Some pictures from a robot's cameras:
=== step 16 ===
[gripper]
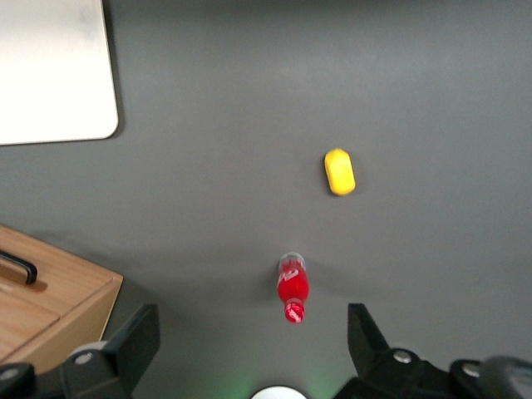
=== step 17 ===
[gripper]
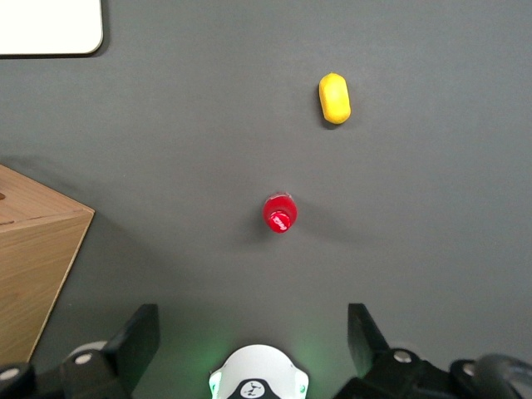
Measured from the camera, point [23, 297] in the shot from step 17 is 19.2 inches away.
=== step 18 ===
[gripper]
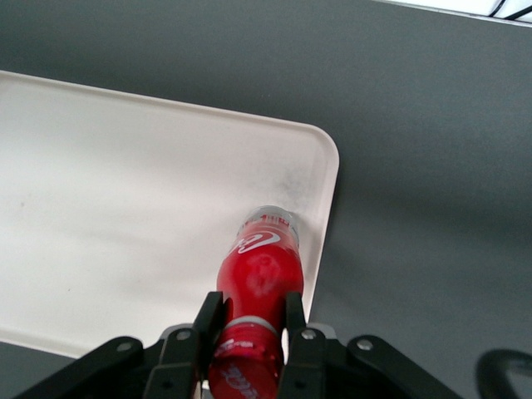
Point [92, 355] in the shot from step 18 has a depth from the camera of 4.0 inches.
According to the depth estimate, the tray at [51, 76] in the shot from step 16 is 22.8 inches from the camera.
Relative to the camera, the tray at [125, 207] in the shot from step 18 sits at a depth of 12.6 inches.
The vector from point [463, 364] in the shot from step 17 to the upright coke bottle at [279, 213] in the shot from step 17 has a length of 11.9 inches.
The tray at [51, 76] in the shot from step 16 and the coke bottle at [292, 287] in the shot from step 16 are 22.6 inches apart.
